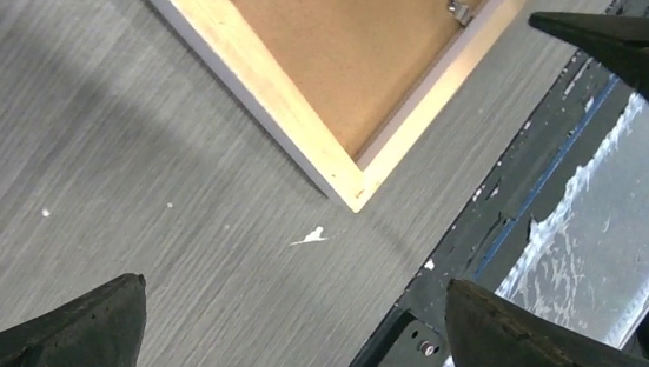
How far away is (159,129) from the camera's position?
0.611 ft

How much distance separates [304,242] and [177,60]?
4.41 inches

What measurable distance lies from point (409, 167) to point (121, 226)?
15.9cm

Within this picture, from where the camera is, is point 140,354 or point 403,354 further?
point 403,354

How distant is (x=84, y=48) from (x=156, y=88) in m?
0.03

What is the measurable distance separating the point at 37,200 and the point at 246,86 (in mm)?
81

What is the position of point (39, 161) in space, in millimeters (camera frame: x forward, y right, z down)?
(164, -94, -7)

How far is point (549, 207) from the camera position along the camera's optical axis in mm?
405

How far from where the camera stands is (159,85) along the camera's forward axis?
7.11 inches

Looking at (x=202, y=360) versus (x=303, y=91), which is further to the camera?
(x=202, y=360)

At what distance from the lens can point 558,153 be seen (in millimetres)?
389

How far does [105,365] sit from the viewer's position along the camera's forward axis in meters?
0.11

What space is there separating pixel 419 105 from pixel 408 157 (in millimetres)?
44

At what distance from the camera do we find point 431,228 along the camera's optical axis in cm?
32.1

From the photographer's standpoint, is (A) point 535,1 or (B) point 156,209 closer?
(B) point 156,209

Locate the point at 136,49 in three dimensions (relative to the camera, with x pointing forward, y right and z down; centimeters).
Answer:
(17.2, -6.3, -4.5)

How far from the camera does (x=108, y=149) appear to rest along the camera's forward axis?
0.18m

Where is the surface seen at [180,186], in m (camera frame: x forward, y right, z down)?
(0.200, -0.057, 0.001)

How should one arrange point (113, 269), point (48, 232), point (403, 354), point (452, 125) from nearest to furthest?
point (48, 232) → point (113, 269) → point (452, 125) → point (403, 354)

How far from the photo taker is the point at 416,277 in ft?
1.09

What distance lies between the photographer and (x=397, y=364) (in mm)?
343

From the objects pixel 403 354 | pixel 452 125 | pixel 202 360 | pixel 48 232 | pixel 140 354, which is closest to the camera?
pixel 48 232

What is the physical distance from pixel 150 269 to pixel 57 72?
0.09 meters
